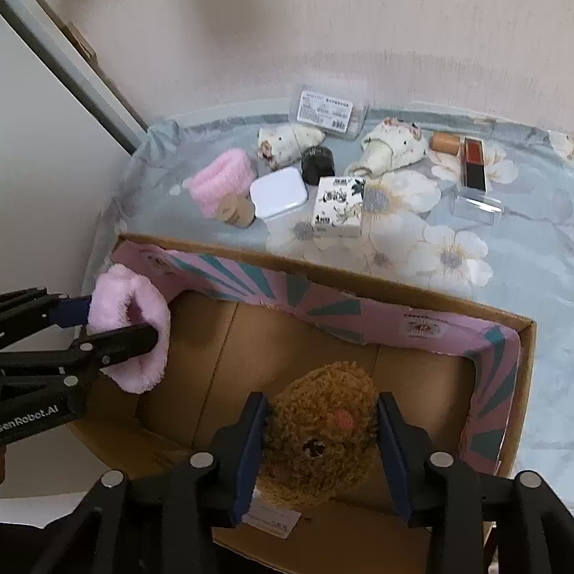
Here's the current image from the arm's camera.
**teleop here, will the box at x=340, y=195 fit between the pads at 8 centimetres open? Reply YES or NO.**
YES

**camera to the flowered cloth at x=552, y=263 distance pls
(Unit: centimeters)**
approximately 23.0 centimetres

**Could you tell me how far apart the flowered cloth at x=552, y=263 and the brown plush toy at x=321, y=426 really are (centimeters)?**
approximately 27.1 centimetres

